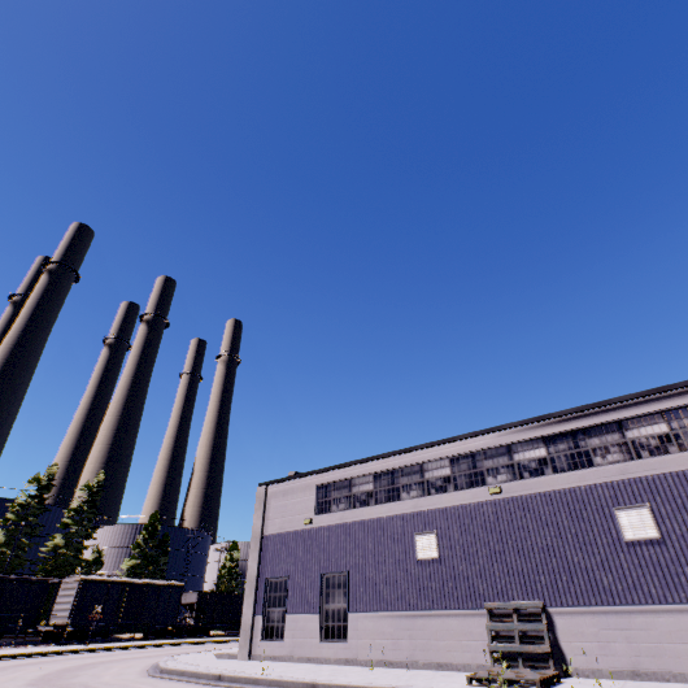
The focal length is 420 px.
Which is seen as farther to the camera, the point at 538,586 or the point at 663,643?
the point at 538,586

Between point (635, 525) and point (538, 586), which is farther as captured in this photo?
point (538, 586)

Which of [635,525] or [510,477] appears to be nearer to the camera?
[635,525]

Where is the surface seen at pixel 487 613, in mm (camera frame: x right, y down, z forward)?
(4892, 9160, 14042)

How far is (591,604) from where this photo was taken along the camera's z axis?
41.4ft

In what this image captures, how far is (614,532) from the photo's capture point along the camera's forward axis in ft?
42.8

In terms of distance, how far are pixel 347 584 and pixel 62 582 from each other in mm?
35395

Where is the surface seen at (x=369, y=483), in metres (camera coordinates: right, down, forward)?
(1.23, 6.60, 19.57)

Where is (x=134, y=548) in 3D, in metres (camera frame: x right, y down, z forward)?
(-27.82, 27.35, 56.26)

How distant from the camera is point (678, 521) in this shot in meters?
12.2

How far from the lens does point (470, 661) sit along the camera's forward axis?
13.9 metres

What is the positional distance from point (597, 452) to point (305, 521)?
1327 cm

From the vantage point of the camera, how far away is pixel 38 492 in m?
44.1

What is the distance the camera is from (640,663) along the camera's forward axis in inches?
450

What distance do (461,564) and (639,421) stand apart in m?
8.11

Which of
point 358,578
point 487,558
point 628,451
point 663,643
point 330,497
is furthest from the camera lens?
point 330,497

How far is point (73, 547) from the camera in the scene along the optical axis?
47536 mm

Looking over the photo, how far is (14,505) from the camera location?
1701 inches

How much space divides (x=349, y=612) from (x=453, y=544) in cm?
534

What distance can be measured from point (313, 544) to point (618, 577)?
12.4m

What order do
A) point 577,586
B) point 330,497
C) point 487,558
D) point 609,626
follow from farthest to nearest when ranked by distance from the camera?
1. point 330,497
2. point 487,558
3. point 577,586
4. point 609,626

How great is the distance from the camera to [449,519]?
16379mm

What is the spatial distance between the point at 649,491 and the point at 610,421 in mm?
2487
